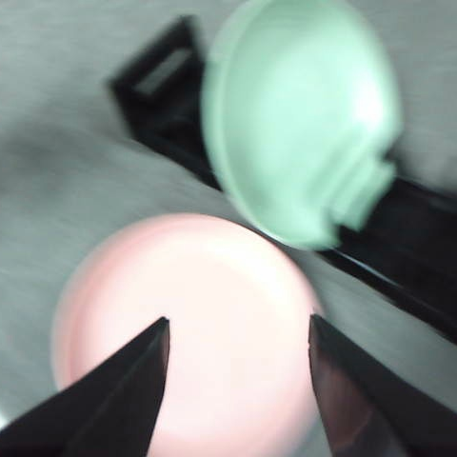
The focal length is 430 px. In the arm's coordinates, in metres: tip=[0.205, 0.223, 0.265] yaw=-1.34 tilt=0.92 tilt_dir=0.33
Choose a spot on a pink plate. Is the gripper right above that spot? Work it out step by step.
Pink plate: at (188, 327)
Going straight down, the gripper lands at: (276, 428)
Offset right in the image ≈ -0.071 m
Offset up in the image ≈ 0.076 m
Image right, in the arm's axes = (cos(yaw), sin(yaw)) = (cos(-1.34), sin(-1.34)) = (0.229, -0.973)
Image up, in the arm's axes = (-sin(yaw), cos(yaw)) = (0.973, 0.229)
Move = offset right × image right + offset up × image up = -0.071 × (0.229, -0.973) + 0.076 × (0.973, 0.229) = (0.058, 0.086) m
New position = tip + move = (0.205, 0.223) + (0.058, 0.086) = (0.263, 0.309) m
Length of the move = √(0.058² + 0.086²) = 0.104 m
Lined up (within 0.02 m)? 0.104 ≥ 0.02, so no
